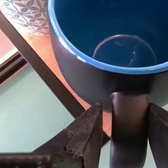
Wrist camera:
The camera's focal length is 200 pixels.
When the dark navy coffee mug at pixel <132, 18> and pixel <57, 102> are compared by distance to the camera, the closer is the dark navy coffee mug at pixel <132, 18>.
The depth of pixel <30, 47> is 217 mm.
The distance of pixel <57, 102> from the dark navy coffee mug at pixel <132, 18> is about 235 mm.
The image puts pixel <23, 40> at a depth of 220 mm.
In camera coordinates, pixel <5, 64> has a depth of 367 mm.
